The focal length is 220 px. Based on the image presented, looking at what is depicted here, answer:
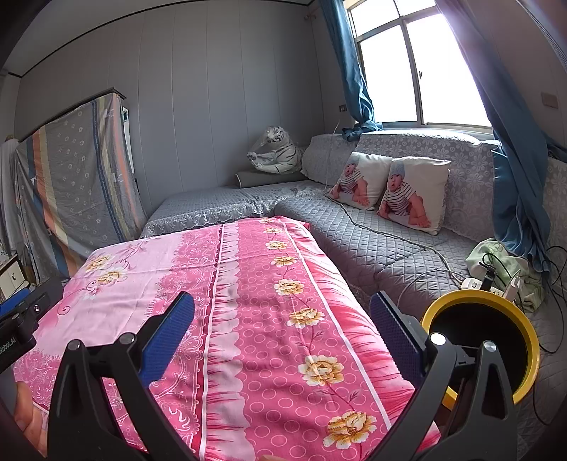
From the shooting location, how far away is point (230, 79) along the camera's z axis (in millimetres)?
1932

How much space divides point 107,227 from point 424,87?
2.98 metres

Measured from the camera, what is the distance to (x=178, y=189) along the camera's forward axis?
7.022 feet

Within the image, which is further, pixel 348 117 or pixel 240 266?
pixel 348 117

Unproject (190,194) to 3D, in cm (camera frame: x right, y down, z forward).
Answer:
(-92.3, -35.1, 200.4)

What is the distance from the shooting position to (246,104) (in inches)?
82.73

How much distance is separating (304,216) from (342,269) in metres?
0.43

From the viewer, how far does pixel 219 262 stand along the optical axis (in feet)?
1.53

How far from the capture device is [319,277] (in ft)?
1.31

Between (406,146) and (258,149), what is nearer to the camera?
(406,146)

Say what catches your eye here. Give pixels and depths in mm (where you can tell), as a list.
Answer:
- green cloth [505, 259]
- pink flowered cloth [254, 301]: 342 mm
- power strip [475, 282]
- toy tiger [276, 150]: 2149 mm
- yellow bin [496, 312]
- grey quilted sofa [372, 240]: 791 mm

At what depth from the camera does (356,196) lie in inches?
48.76

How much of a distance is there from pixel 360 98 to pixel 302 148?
89.5cm

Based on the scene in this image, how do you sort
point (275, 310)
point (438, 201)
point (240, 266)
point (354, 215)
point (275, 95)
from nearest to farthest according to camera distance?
point (275, 310) → point (240, 266) → point (438, 201) → point (354, 215) → point (275, 95)

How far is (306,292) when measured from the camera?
34.8cm

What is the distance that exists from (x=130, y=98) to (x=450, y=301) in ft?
9.23

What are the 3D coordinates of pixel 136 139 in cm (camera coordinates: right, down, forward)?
(-157.0, -96.7, 178.2)

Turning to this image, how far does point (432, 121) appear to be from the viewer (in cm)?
127.5
